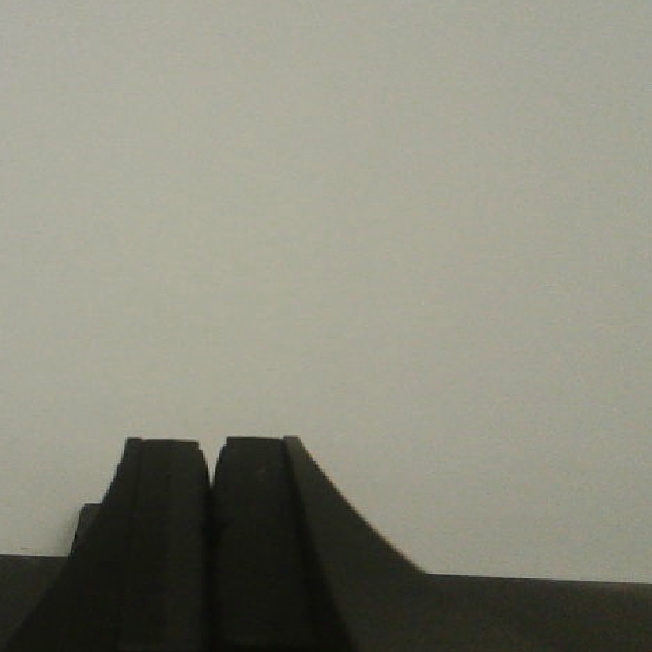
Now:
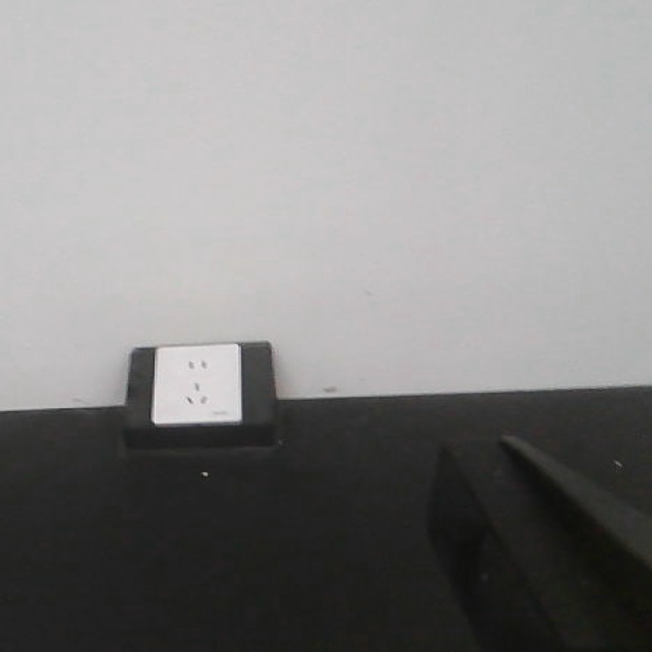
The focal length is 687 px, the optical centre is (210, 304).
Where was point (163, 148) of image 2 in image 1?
[127, 327]
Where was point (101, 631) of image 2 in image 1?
out of view
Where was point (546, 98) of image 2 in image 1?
[421, 320]
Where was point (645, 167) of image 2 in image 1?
[496, 379]
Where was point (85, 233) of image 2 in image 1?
[53, 390]
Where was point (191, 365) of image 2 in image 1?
hidden
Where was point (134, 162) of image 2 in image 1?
[102, 336]
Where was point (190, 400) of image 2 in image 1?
hidden
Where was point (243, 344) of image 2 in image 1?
hidden
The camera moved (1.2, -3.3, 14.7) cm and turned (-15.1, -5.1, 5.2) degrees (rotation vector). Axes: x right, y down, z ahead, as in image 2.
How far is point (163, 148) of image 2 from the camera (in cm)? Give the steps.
Same point in image 1: (127, 327)
Lens distortion: small
Without the rotation = (127, 327) rotated by (15.1, 5.1, -5.2) degrees = (182, 149)
Disparity in x = 182 - 163 = 19 px
Pixels from centre = 182 - 210 = -28 px
Depth = (focal length · move right - pixels from centre · move ahead) / disparity = (687 · 1.2 - (-28) · 14.7) / 19 = (824.4 - (-411.6)) / 19 = 1236 / 19 = 65.1 cm
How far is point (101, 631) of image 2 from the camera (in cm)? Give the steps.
Same point in image 1: out of view, so can't triangulate
Estimated depth ≈ 46.6 cm
